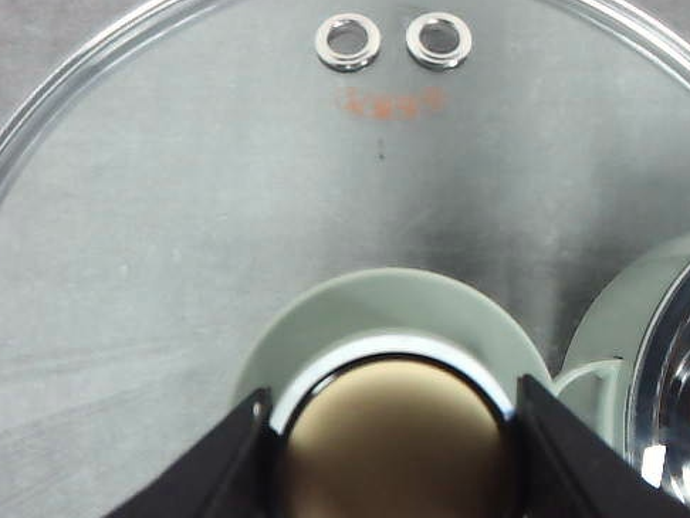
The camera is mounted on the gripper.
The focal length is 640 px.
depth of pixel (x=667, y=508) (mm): 79
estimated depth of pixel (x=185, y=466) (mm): 97
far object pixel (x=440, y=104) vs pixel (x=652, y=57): pixel (x=440, y=104)
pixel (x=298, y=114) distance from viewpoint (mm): 460
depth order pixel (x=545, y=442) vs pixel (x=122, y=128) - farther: pixel (x=122, y=128)
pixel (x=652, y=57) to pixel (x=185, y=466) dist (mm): 151
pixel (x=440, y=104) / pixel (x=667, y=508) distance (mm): 399
